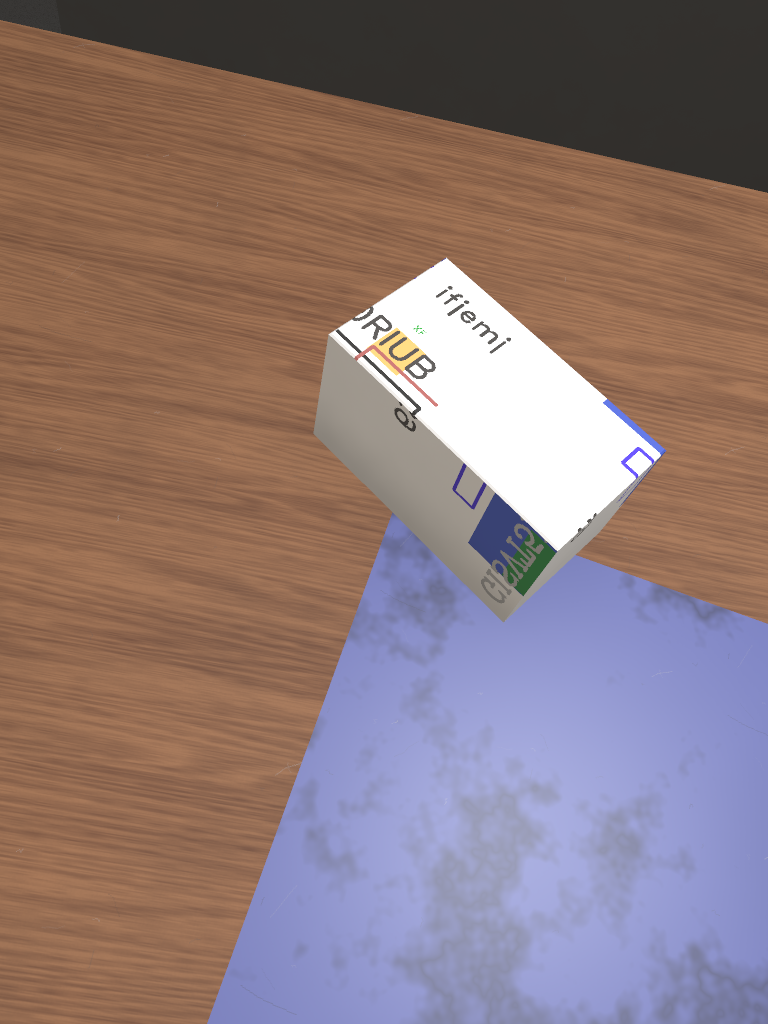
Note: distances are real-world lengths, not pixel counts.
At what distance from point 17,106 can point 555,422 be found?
349mm

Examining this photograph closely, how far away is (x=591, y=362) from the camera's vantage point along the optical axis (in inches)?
18.08

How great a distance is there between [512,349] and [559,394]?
0.027 m

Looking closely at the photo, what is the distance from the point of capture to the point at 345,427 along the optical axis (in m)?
0.385

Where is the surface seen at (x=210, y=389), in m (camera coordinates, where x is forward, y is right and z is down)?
(0.416, -0.081, -0.057)

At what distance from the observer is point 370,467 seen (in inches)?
15.33

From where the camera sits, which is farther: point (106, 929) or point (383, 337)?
point (383, 337)

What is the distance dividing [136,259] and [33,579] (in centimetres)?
17.6

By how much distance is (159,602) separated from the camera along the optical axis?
1.197 feet

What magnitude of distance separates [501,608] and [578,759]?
0.222 ft

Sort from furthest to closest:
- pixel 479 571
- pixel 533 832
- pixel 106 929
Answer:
pixel 479 571, pixel 533 832, pixel 106 929

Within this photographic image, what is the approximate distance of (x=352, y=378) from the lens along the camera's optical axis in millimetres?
355

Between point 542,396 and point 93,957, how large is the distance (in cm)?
25.8

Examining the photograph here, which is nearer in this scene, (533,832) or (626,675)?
(533,832)

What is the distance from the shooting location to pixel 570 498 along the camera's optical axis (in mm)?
330

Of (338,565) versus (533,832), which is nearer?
(533,832)

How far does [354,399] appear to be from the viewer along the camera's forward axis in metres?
0.364

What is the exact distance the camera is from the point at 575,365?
0.457m

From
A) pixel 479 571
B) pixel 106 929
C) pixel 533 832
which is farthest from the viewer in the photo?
pixel 479 571

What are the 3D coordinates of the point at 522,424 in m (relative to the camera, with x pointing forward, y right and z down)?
(0.342, 0.053, -0.033)

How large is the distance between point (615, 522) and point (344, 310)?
0.170 m

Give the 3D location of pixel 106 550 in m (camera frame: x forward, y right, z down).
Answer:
(0.372, -0.115, 0.016)

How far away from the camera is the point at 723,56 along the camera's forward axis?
66.4 cm
